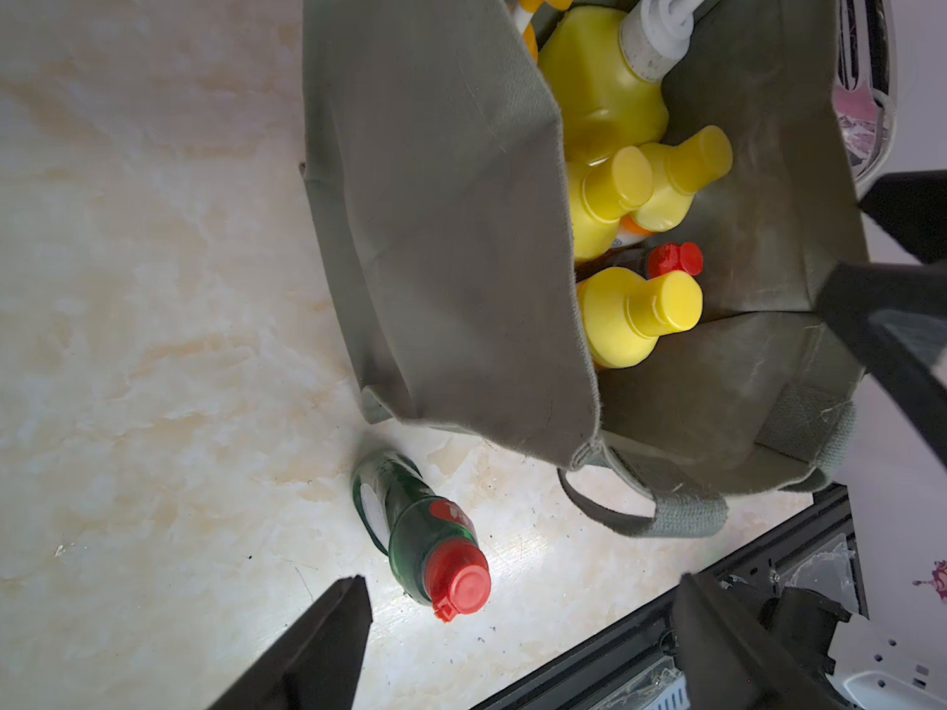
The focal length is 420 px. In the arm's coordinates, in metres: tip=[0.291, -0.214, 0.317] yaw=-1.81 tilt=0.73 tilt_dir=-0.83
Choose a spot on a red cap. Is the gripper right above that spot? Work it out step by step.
Red cap: at (460, 579)
Spot straight below the gripper: (381, 485)
Offset right in the picture ≈ 0.023 m
Offset up in the picture ≈ -0.029 m
Picture right, in the arm's axes = (cos(yaw), sin(yaw)) = (cos(-1.81), sin(-1.81)) = (-0.237, -0.972)
Picture up, in the arm's axes = (-sin(yaw), cos(yaw)) = (0.972, -0.237)
Move = offset right * picture right + offset up * picture up = 0.023 * (-0.237, -0.972) + (-0.029) * (0.972, -0.237) = (-0.034, -0.015) m
Goal = tip + move = (0.291, -0.214) + (-0.034, -0.015) = (0.257, -0.229) m
Distance to move = sqrt((-0.034)^2 + (-0.015)^2) = 0.037 m
Lined up (within 0.02 m)? 0.037 >= 0.02, so no
